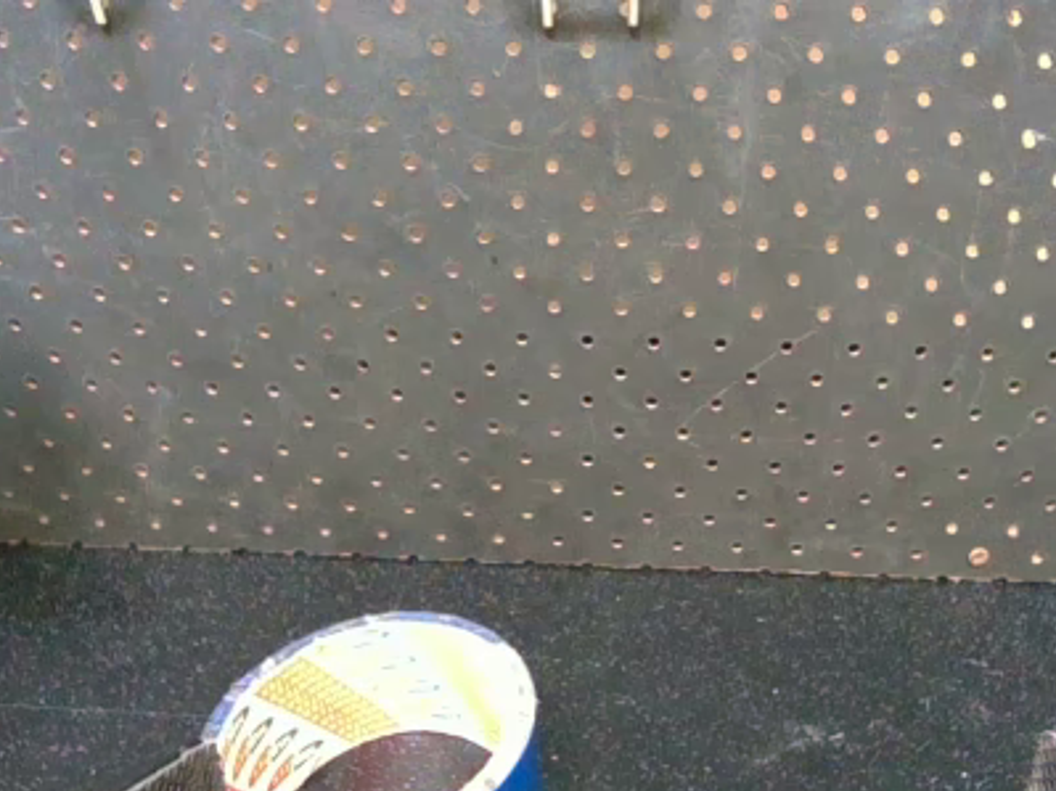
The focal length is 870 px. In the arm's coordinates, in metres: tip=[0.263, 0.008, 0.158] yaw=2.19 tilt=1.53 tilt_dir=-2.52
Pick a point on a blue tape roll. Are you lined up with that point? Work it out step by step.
Blue tape roll: at (382, 771)
Where the gripper would land, going straight down: below the image
Gap right in the image ≈ -0.080 m
Gap up in the image ≈ 0.124 m
Image right, in the arm's axes = (cos(yaw), sin(yaw)) = (cos(2.19), sin(2.19)) = (-0.580, 0.814)
Image up, in the arm's axes = (-sin(yaw), cos(yaw)) = (-0.814, -0.580)
Move = gap right × image right + gap up × image up = -0.080 × (-0.580, 0.814) + 0.124 × (-0.814, -0.580) = (-0.055, -0.137) m
Target = tip + move = (0.263, 0.008) + (-0.055, -0.137) = (0.208, -0.129) m
Distance to move = √((-0.055)² + (-0.137)²) = 0.148 m
Lined up (within 0.02 m)? 0.148 ≥ 0.02, so no
